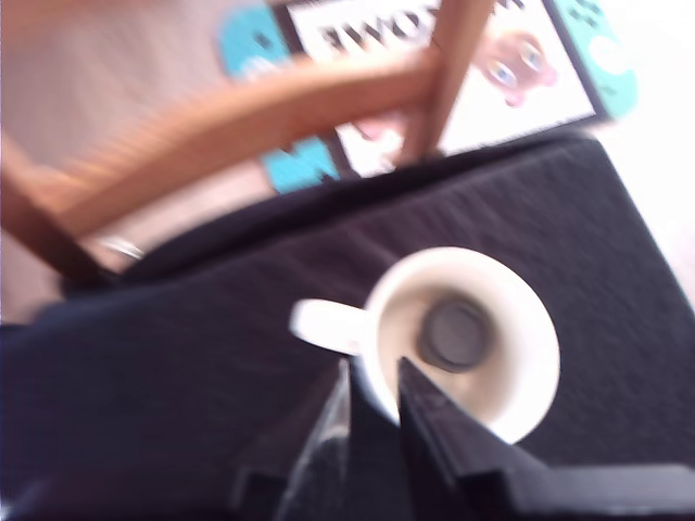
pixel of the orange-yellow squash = Not in this picture
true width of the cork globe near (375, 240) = No cork globe visible
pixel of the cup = (540, 364)
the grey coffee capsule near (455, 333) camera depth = 0.236 m
